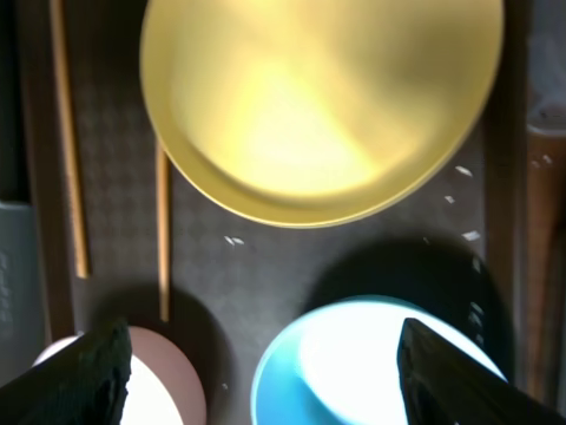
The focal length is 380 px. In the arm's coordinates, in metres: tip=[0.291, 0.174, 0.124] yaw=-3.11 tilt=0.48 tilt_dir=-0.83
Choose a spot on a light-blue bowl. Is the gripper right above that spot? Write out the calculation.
Light-blue bowl: at (327, 373)
Spot straight below the gripper: (333, 257)
Error right in the image ≈ -0.002 m
Error up in the image ≈ -0.069 m
Image right, in the arm's axes = (cos(yaw), sin(yaw)) = (cos(-3.11), sin(-3.11)) = (-1.000, -0.032)
Image up, in the arm's axes = (-sin(yaw), cos(yaw)) = (0.032, -1.000)
Move = error right × image right + error up × image up = -0.002 × (-1.000, -0.032) + (-0.069) × (0.032, -1.000) = (0.000, 0.069) m
New position = tip + move = (0.291, 0.174) + (0.000, 0.069) = (0.291, 0.243) m
Length of the move = √(0.000² + 0.069²) = 0.069 m
Lined up (within 0.02 m)? 0.069 ≥ 0.02, so no
